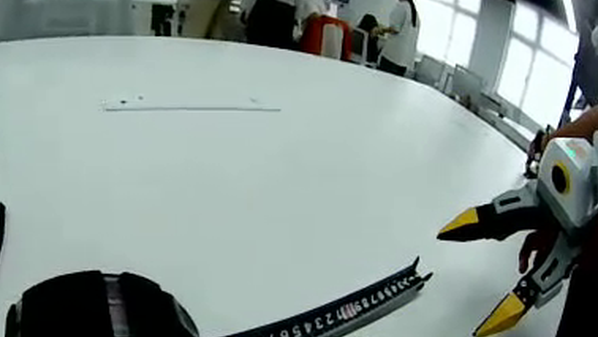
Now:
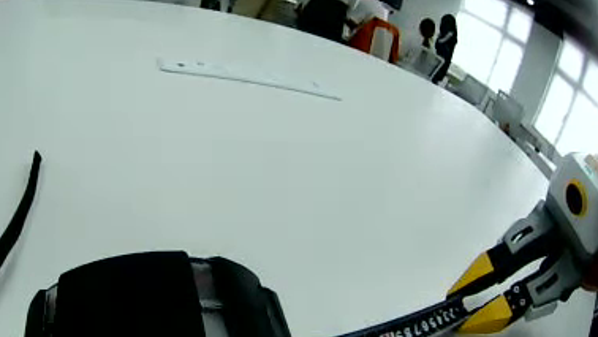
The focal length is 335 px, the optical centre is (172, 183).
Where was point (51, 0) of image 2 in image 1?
[3, 47]
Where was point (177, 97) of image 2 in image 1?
[122, 133]
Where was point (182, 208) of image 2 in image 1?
[127, 235]
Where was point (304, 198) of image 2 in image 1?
[238, 211]
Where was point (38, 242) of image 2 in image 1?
[11, 277]
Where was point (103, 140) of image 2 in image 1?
[57, 183]
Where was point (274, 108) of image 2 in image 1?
[212, 130]
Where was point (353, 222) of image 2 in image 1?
[286, 225]
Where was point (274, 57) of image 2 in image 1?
[215, 77]
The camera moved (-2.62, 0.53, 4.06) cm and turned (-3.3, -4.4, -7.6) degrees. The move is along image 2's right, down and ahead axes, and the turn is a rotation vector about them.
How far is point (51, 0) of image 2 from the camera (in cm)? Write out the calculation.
In image 1: (3, 47)
Lens distortion: too large to triangulate
Depth by eye ≈ 70.7 cm
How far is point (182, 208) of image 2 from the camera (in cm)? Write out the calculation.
In image 1: (127, 235)
Lens distortion: small
Corrected for the turn = (127, 235) rotated by (3.3, 4.4, 7.6) degrees = (148, 211)
Disparity in x = 148 - 182 = -34 px
Pixels from centre = 148 - 172 = -24 px
Depth = (focal length × move right - pixels from centre × move ahead) / disparity = (335 × (-2.62) - (-24) × 4.06) / (-34) = (-877.7 - (-97.44)) / (-34) = -780.26 / (-34) = 22.9 cm
